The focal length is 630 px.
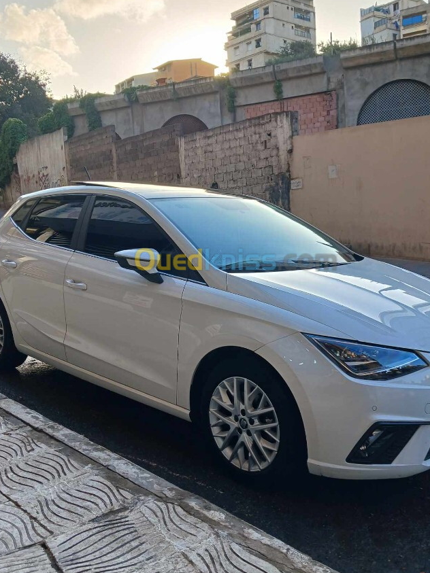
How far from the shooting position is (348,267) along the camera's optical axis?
3.97 m

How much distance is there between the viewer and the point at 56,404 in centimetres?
478

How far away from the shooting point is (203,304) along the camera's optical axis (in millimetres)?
3431

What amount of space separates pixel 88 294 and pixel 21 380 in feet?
5.12

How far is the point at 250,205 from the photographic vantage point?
185 inches

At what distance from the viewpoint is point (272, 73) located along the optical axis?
20918 millimetres

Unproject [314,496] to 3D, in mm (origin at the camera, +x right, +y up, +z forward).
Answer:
(513, -1079, 3249)

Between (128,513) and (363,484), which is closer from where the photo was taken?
(128,513)

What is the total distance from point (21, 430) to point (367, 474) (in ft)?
6.87

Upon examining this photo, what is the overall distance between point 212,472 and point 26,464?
1.01 meters

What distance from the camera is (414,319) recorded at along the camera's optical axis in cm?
317

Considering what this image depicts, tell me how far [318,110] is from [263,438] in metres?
18.6

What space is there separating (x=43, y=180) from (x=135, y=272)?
2473 centimetres

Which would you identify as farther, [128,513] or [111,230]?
[111,230]

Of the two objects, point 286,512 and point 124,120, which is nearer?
point 286,512

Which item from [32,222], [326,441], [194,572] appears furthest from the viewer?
[32,222]

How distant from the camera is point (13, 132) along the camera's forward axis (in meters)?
29.9

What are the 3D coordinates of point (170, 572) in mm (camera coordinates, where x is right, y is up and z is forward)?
(-167, -1077, 2413)

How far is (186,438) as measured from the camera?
4086mm

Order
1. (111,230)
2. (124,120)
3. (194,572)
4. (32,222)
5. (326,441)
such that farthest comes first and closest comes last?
1. (124,120)
2. (32,222)
3. (111,230)
4. (326,441)
5. (194,572)

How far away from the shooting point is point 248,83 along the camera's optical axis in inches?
857

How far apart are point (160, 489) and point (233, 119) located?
2090cm

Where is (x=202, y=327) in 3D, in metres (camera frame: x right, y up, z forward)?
(-0.07, -0.22, 3.41)
